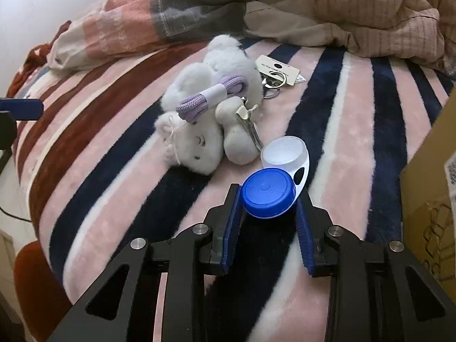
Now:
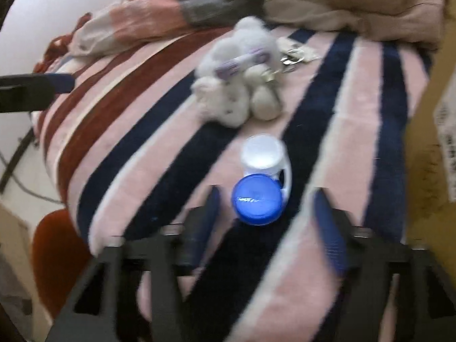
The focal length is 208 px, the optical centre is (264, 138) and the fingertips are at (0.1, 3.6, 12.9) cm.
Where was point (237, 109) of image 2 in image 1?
[206, 154]
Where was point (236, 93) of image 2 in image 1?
[205, 134]
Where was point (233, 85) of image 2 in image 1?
[202, 124]
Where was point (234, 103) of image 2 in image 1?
[203, 146]
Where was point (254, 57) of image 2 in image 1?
[227, 87]
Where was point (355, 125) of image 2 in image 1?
[346, 167]
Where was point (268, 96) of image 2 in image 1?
[243, 137]
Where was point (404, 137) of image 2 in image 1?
[402, 179]
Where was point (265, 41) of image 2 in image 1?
[241, 65]
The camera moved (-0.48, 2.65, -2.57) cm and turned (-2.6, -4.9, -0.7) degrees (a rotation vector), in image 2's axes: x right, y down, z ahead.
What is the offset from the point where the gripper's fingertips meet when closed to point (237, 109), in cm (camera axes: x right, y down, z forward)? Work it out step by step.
Same point in image 1: (206, 154)
Lens distortion: small
Corrected for the turn = (206, 154) rotated by (2.6, 4.9, 0.7) degrees = (225, 144)
Disparity in y = 144 - 109 = 35 px
Pixels from centre = 144 - 138 = 6 px
Depth = (focal length × move down - pixels from centre × move ahead) / disparity = (208 × 2.65 - 6 × (-2.57)) / 35 = (551.2 - (-15.42)) / 35 = 566.62 / 35 = 16.2 cm
Right of the camera = (x - centre x) × depth / focal length = (237 - 264) × 16.2 / 208 = -2.1 cm
Down from the camera = (y - centre y) × depth / focal length = (109 - 138) × 16.2 / 208 = -2.3 cm
From the fingertips = (right, down, depth) - fingertips = (-2.1, -2.3, 16.2) - (0.1, 3.6, 12.9) = (-2.2, -5.9, 3.3) cm
Between the fingers? no
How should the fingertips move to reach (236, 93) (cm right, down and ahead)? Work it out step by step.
Same point in image 1: (205, 134)
Lens distortion: small
Corrected for the turn = (205, 134) rotated by (2.6, 4.9, 0.7) degrees = (224, 124)
Disparity in y = 124 - 93 = 31 px
Pixels from centre = 124 - 138 = -14 px
Depth = (focal length × move down - pixels from centre × move ahead) / disparity = (208 × 2.65 - (-14) × (-2.57)) / 31 = (551.2 - 35.98) / 31 = 515.22 / 31 = 16.6 cm
Right of the camera = (x - centre x) × depth / focal length = (236 - 264) × 16.6 / 208 = -2.2 cm
Down from the camera = (y - centre y) × depth / focal length = (93 - 138) × 16.6 / 208 = -3.6 cm
From the fingertips = (right, down, depth) - fingertips = (-2.2, -3.6, 16.6) - (0.1, 3.6, 12.9) = (-2.3, -7.2, 3.7) cm
Between the fingers? no
